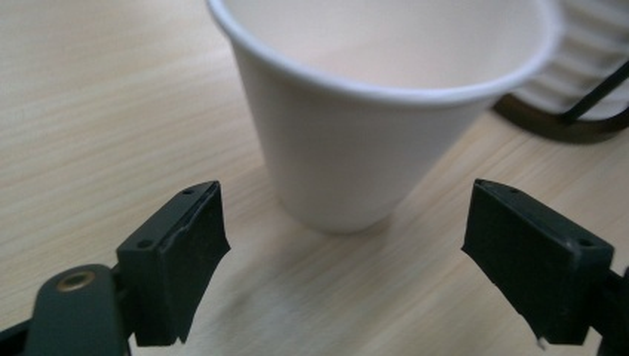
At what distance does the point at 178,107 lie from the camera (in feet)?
0.58

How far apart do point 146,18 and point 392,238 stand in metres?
0.21

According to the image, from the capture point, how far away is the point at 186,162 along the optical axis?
15.8 centimetres

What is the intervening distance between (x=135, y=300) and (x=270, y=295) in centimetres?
7.2

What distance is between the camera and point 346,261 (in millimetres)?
138

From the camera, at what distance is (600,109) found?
17.6 centimetres

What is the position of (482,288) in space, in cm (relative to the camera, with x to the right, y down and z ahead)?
(7.2, 4.7, 13.6)

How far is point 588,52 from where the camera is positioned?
0.506ft

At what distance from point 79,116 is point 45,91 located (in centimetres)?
2.8

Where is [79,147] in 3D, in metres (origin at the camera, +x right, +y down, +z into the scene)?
(-0.116, -0.015, 0.157)

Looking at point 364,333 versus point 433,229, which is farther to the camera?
point 433,229

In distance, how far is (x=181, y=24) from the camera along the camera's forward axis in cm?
21.9

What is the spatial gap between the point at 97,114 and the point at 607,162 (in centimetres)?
28.4

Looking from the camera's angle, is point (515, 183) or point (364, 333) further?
point (515, 183)

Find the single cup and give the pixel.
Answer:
[371, 111]

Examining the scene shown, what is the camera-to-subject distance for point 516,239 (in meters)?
0.07

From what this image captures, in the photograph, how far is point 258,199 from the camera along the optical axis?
5.93 inches

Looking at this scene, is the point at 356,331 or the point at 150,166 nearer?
the point at 356,331
